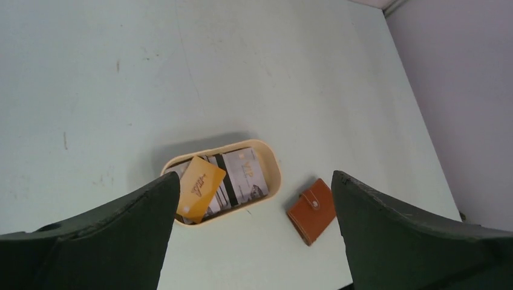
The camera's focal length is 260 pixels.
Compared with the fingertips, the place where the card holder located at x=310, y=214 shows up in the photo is lower.
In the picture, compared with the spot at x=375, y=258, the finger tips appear higher.
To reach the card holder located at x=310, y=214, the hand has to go right.
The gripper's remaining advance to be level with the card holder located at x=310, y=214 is 5 inches.
